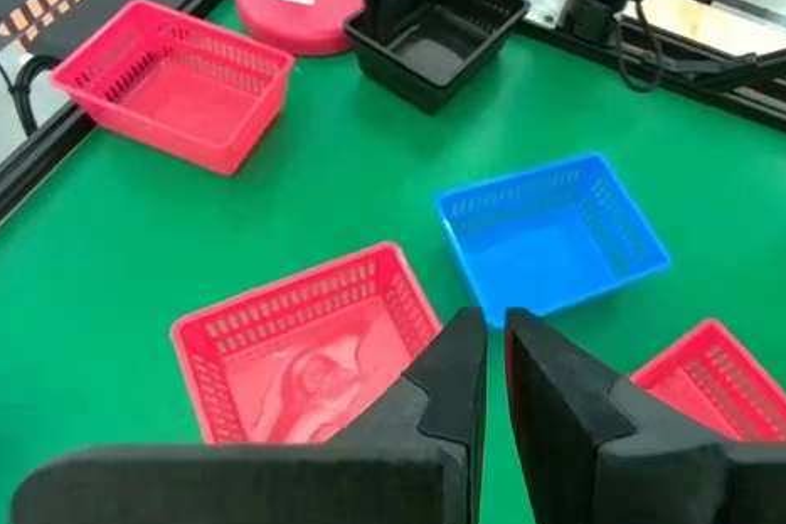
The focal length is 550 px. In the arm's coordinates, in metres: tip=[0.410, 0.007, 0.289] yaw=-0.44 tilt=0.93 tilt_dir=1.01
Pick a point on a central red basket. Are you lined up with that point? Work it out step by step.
Central red basket: at (307, 349)
Spot straight below the gripper: (389, 509)
Error right in the image ≈ -0.065 m
Error up in the image ≈ 0.101 m
Image right, in the arm's axes = (cos(yaw), sin(yaw)) = (cos(-0.44), sin(-0.44)) = (0.905, -0.426)
Image up, in the arm's axes = (-sin(yaw), cos(yaw)) = (0.426, 0.905)
Move = error right * image right + error up * image up = -0.065 * (0.905, -0.426) + 0.101 * (0.426, 0.905) = (-0.016, 0.119) m
Goal = tip + move = (0.410, 0.007) + (-0.016, 0.119) = (0.394, 0.126) m
Distance to move = sqrt((-0.016)^2 + 0.119^2) = 0.120 m
Lined up (within 0.02 m)? 0.120 >= 0.02, so no
